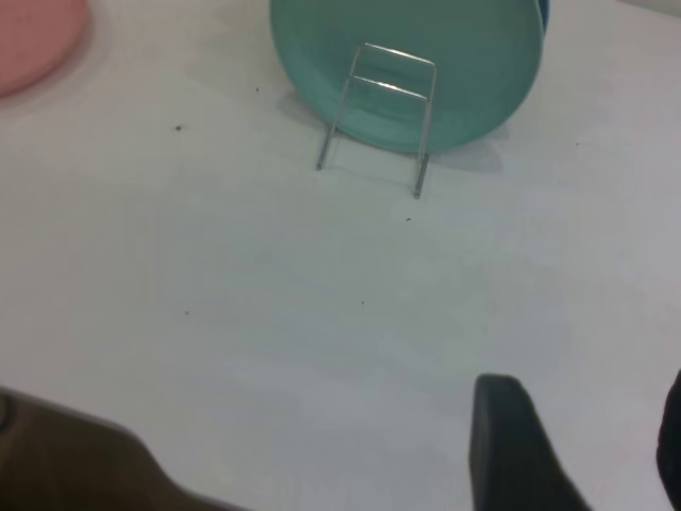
1. So which is further, point (23, 402) or point (609, 283)?
point (609, 283)
2. Tell me the distance between point (499, 467) and point (23, 402). Measure in centimetres.
39.5 cm
3. is point (330, 62) behind point (499, 467) depth-wise
yes
4. How far from the camera would you say point (314, 427) is? Measure in centimetres.
42.2 cm
5. depth of point (156, 47)
Measure in centimetres.
58.5 cm
